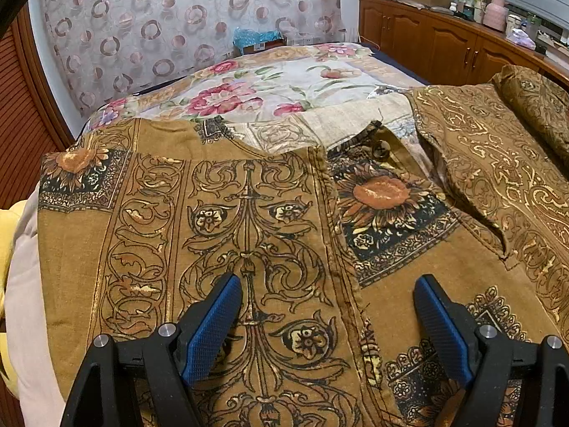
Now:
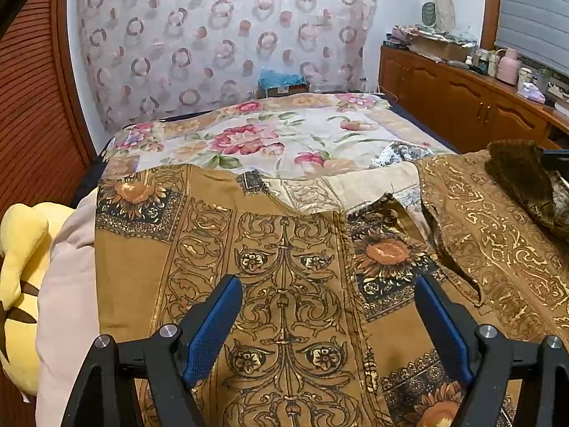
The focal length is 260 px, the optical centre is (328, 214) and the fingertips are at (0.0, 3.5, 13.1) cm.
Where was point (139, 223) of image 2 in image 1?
[79, 193]
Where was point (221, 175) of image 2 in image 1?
[177, 125]
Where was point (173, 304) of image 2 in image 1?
[114, 286]
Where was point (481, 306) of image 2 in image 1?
[506, 257]
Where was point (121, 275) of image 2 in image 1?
[60, 259]
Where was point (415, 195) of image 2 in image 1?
[408, 126]
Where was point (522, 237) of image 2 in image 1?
[538, 175]
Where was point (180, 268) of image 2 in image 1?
[122, 240]
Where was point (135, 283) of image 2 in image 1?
[74, 267]
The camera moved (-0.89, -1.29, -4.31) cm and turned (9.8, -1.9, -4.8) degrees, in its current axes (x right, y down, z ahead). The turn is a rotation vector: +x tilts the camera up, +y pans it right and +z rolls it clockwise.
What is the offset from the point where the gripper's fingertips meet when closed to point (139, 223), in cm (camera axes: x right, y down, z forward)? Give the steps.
Same point in image 1: (79, 193)
Lens distortion: too large to triangulate
Depth by eye ≈ 14.9 cm
Right of the camera ≈ -13.4 cm
Down from the camera ≈ 0.6 cm
From the fingertips = (right, down, depth) - fingertips = (-13.4, 0.6, 14.9) - (0.0, 3.5, 13.1) = (-13.4, -2.9, 1.8) cm
Would closing now pinch that exact spot? no
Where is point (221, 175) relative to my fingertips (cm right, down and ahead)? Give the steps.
Same point in image 1: (177, 125)
Lens distortion: too large to triangulate
Depth by eye ≈ 23.2 cm
Right of the camera ≈ -10.2 cm
Down from the camera ≈ -3.8 cm
From the fingertips = (right, down, depth) - fingertips = (-10.2, -3.8, 23.2) - (0.0, 3.5, 13.1) = (-10.2, -7.3, 10.1) cm
Would closing now pinch that exact spot? no
